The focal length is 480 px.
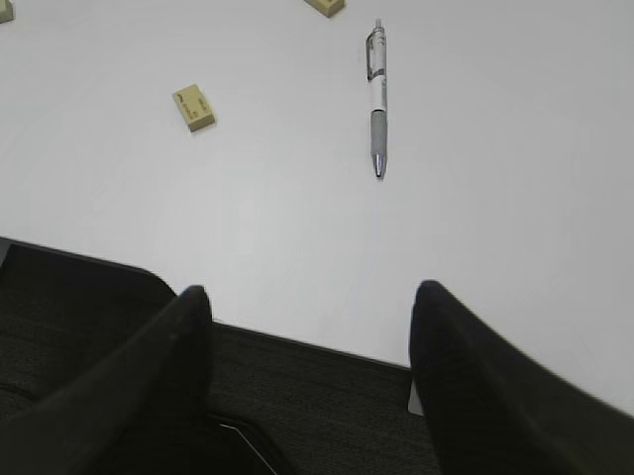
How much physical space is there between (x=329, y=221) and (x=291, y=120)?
0.09m

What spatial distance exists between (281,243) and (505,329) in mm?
160

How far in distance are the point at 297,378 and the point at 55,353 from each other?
51.3 cm

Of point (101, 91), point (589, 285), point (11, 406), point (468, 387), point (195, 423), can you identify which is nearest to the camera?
point (468, 387)

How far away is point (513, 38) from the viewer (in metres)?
0.41

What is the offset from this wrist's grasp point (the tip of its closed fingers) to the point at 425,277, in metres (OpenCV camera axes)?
(0.074, 0.015, 0.212)

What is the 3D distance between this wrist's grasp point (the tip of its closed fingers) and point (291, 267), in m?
0.22

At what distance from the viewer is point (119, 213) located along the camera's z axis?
1.174 ft

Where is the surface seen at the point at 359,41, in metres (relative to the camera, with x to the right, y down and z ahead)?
(0.034, -0.150, 0.411)

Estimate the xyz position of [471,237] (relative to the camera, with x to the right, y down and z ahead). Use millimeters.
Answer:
(107, 13, 343)

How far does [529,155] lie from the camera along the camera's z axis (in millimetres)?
365

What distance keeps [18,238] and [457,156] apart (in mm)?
327

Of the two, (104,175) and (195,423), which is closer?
(195,423)

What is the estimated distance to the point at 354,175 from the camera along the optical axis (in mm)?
364

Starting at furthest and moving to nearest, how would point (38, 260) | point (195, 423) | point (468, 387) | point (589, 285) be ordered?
point (38, 260), point (589, 285), point (195, 423), point (468, 387)

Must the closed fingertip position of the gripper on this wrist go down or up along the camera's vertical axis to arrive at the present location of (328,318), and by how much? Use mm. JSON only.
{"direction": "down", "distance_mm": 41}

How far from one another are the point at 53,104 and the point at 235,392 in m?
0.76

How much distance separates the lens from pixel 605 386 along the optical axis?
304mm

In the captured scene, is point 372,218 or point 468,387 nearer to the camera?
point 468,387

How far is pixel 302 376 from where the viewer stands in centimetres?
100.9

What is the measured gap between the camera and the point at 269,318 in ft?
1.07

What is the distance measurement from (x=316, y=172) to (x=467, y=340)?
28.3 centimetres

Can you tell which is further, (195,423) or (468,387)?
(195,423)

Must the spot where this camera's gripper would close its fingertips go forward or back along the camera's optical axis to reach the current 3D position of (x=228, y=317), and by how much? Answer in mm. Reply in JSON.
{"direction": "forward", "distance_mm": 206}

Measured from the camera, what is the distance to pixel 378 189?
1.177ft

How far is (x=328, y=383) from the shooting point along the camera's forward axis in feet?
3.29

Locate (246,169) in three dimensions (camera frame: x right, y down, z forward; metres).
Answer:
(-0.055, -0.038, 0.368)
